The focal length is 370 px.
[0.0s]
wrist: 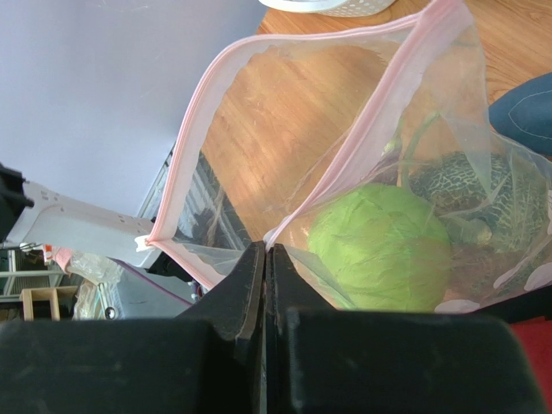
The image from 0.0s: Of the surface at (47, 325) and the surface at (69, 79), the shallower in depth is the surface at (47, 325).
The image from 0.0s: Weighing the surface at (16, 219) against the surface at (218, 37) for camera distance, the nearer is the surface at (16, 219).
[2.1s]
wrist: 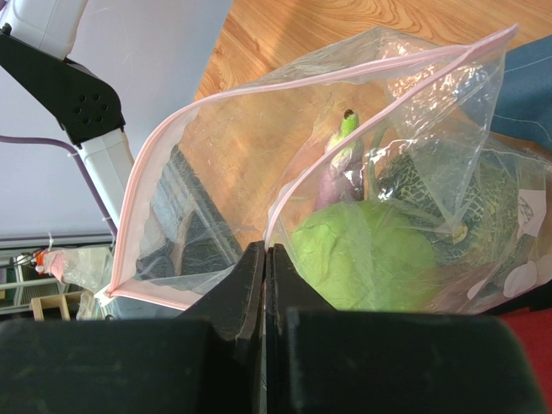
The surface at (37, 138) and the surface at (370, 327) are 0.766 m apart.
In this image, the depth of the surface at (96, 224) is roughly 0.870 m.
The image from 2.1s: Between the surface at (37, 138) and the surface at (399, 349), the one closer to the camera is the surface at (399, 349).
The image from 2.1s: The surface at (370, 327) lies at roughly 0.033 m from the camera.
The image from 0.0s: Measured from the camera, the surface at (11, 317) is 4.018 m away.
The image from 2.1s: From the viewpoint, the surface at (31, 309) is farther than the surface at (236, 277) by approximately 3.738 m.
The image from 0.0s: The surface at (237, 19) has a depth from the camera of 0.682 m.
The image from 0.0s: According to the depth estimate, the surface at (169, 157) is 0.834 m from the camera.
